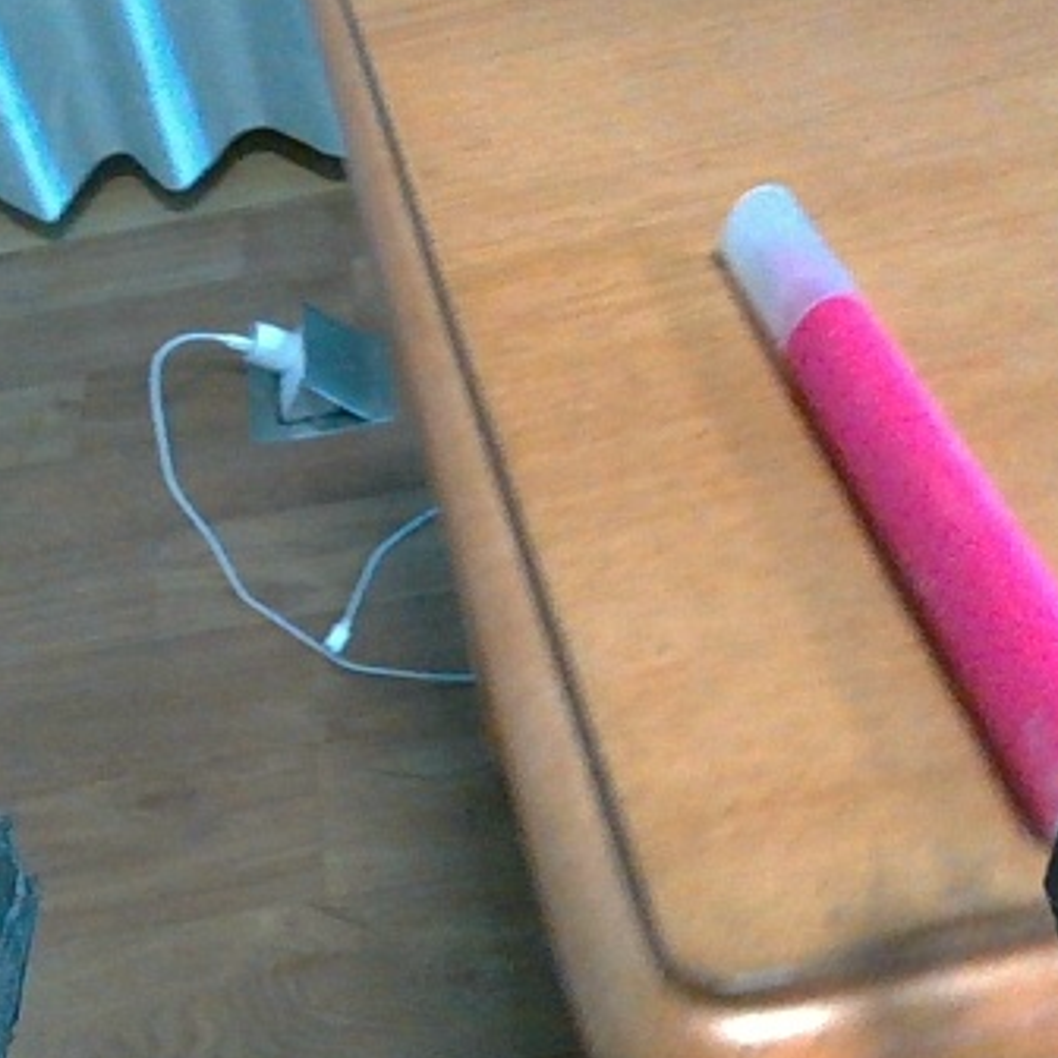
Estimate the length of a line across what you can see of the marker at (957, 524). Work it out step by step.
True span ≈ 1.8 cm
Edges: (892, 569), (1001, 494)
Span in the image = sqrt((1001 - 892)^2 + (569 - 494)^2) = 132 px
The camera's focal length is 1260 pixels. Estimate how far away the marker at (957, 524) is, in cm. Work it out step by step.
Depth = focal length * true span / span in the image = 1260 * 1.8 / 132 = 17.2 cm
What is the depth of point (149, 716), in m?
0.862
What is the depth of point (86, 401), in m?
1.101
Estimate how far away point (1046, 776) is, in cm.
14.9
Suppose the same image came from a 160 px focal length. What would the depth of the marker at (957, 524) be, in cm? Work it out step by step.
Depth = focal length * true span / span in the image = 160 * 1.8 / 132 = 2.2 cm
